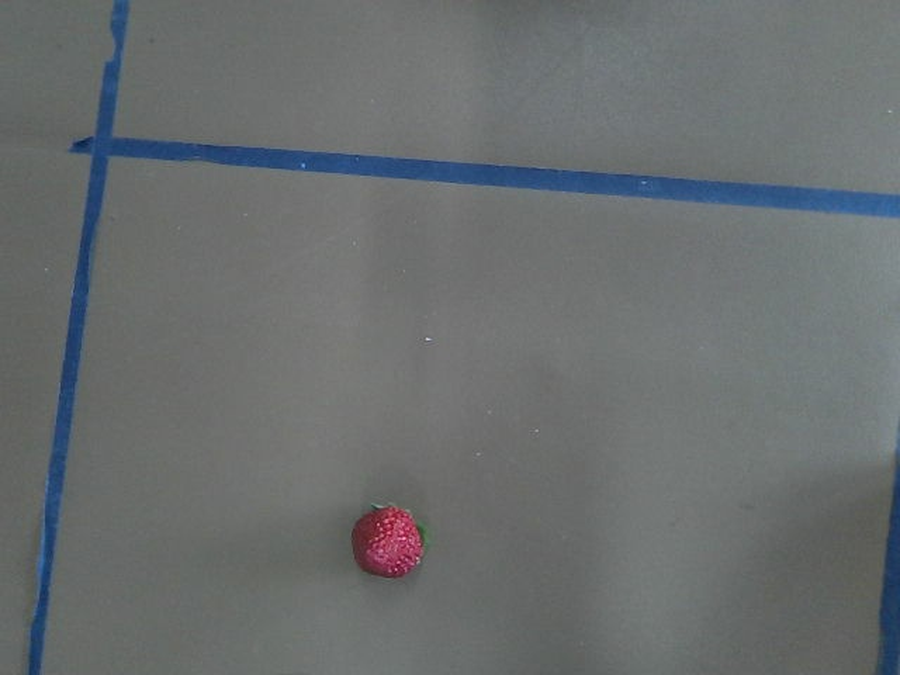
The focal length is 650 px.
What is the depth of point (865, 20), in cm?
28.6
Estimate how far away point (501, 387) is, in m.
0.31
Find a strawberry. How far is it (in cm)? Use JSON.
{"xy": [388, 540], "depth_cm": 28.6}
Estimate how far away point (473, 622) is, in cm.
30.4
